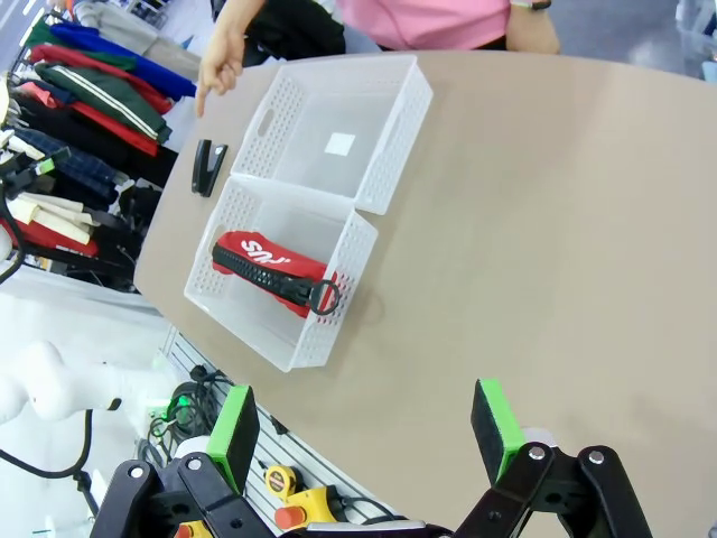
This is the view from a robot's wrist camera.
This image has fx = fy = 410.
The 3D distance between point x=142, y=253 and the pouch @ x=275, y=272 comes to 65 centimeters.
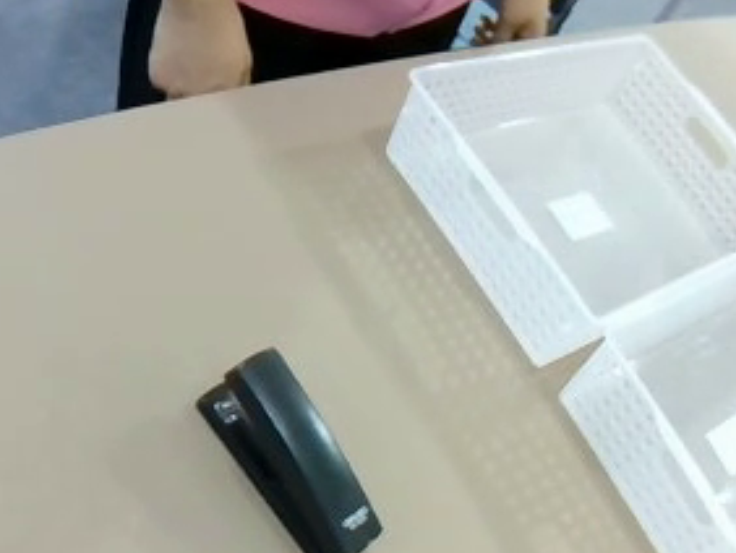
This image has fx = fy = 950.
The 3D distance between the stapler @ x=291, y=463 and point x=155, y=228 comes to 19 centimeters.
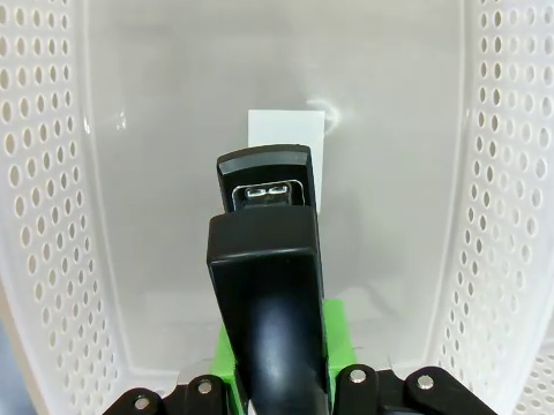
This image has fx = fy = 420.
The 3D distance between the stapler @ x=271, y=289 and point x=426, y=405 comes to 5 centimeters.
